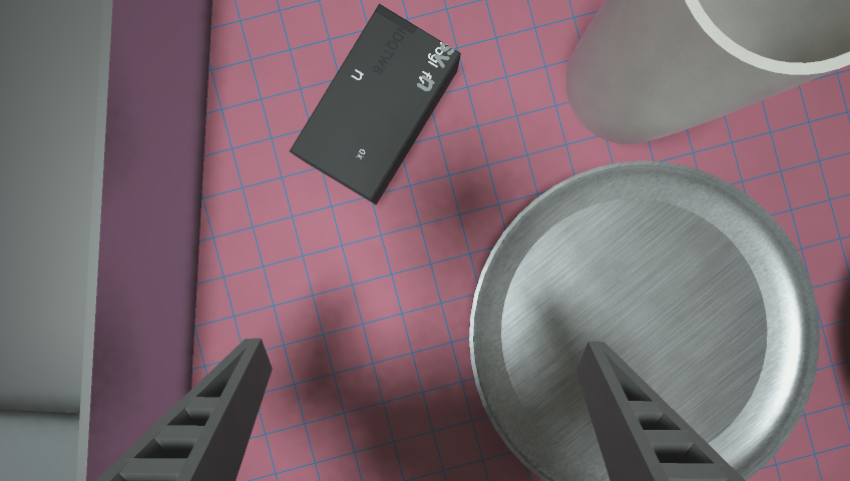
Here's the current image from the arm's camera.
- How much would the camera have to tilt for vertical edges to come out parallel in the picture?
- Approx. 90°
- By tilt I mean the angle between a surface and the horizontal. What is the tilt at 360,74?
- Approx. 0°
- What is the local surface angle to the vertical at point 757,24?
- Approx. 2°
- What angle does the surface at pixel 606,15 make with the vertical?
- Approx. 2°
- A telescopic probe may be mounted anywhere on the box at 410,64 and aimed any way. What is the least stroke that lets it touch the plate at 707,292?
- Approx. 2.2 inches
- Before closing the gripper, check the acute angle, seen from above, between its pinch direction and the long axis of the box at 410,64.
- Approx. 59°
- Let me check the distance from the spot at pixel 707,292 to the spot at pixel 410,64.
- Approx. 6.6 inches
